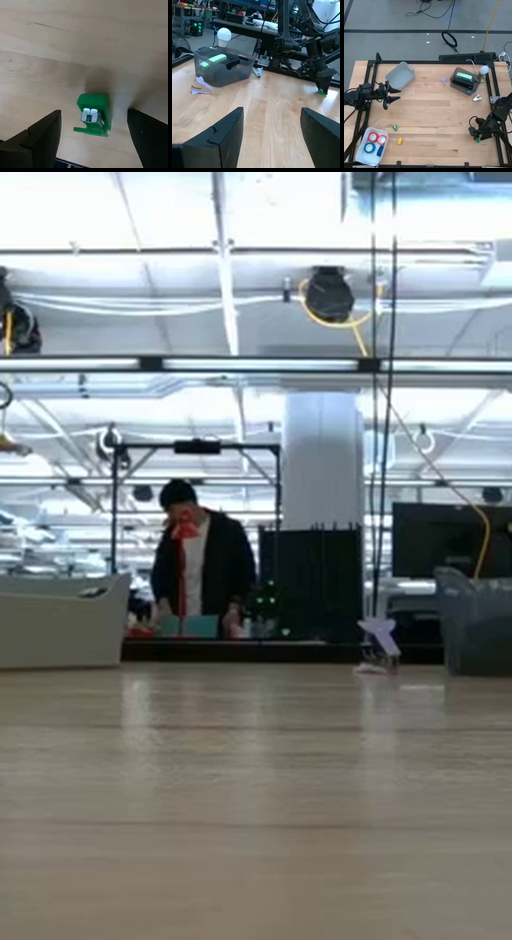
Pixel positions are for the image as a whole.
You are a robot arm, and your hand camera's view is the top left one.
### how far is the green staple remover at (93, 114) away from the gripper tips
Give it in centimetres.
1.0

